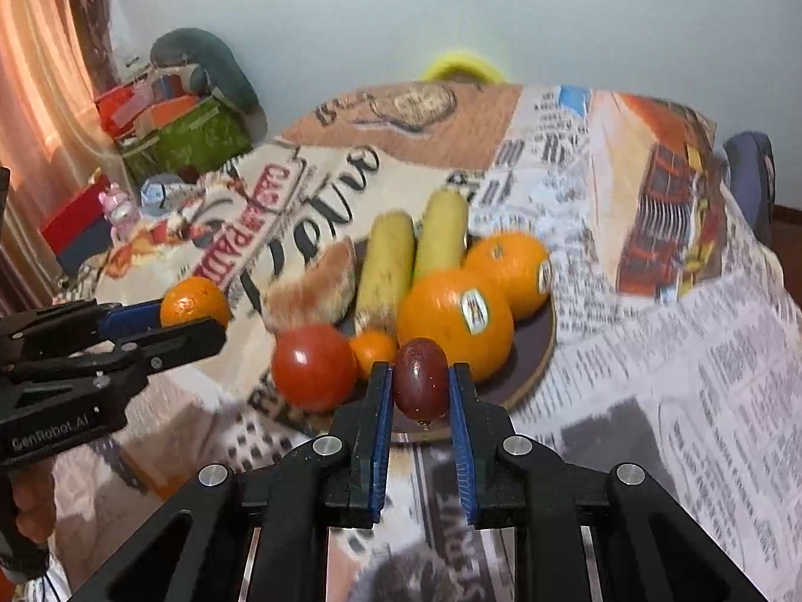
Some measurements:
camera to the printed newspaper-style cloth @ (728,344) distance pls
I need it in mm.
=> The depth is 198 mm.
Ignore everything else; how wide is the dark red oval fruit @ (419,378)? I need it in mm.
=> My estimate is 17 mm.
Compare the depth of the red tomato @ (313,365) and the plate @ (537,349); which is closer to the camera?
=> The red tomato, by the look of it.
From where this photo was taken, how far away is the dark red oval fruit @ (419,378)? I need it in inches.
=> The dark red oval fruit @ (419,378) sits about 4.3 in away.
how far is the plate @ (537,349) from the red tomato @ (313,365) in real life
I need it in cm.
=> Estimated: 13.6 cm.
